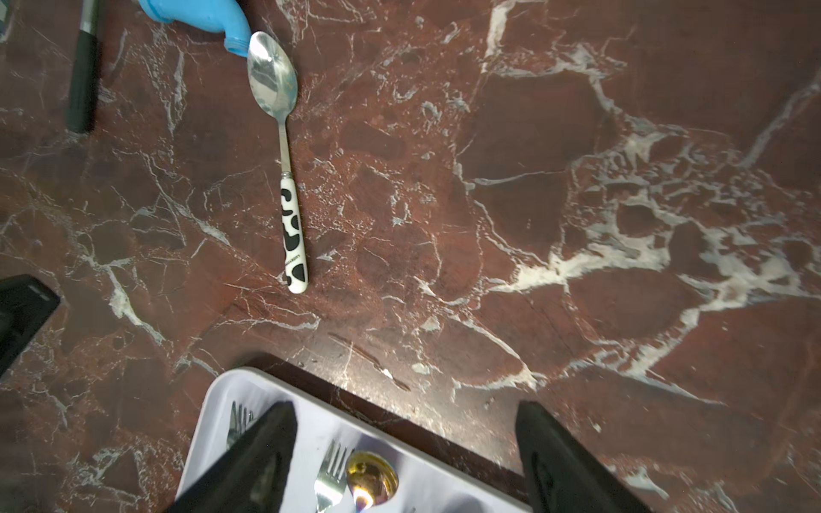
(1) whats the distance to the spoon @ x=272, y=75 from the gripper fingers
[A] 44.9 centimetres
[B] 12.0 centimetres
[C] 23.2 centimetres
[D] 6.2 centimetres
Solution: C
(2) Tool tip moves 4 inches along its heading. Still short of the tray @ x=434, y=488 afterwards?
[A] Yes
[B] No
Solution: B
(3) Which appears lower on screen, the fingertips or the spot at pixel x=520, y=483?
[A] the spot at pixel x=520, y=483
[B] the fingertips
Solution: A
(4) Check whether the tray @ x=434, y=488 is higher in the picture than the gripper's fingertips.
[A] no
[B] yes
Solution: A
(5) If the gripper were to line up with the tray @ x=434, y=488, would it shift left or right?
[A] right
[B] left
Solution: A
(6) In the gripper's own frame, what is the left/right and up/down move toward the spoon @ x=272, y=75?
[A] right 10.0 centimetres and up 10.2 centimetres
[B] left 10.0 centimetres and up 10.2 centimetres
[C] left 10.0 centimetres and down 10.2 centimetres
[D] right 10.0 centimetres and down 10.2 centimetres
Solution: B
